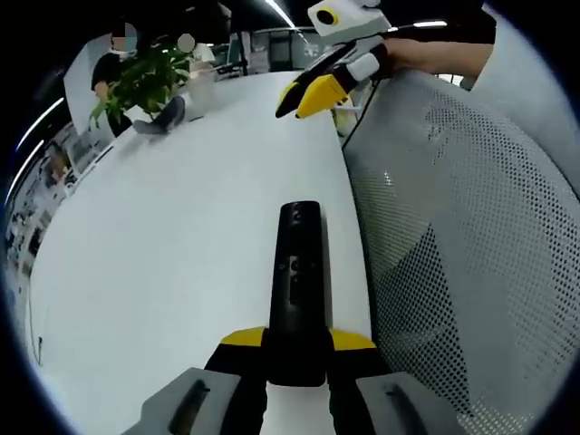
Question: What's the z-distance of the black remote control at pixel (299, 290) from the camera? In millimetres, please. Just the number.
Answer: 119

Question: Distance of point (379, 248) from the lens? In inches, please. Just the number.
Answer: 7.1

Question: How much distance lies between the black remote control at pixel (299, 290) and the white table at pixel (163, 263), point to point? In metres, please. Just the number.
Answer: 0.144

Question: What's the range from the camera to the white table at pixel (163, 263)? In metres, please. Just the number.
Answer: 0.157

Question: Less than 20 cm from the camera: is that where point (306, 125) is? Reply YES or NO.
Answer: NO.

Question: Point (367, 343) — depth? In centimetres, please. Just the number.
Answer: 8.2

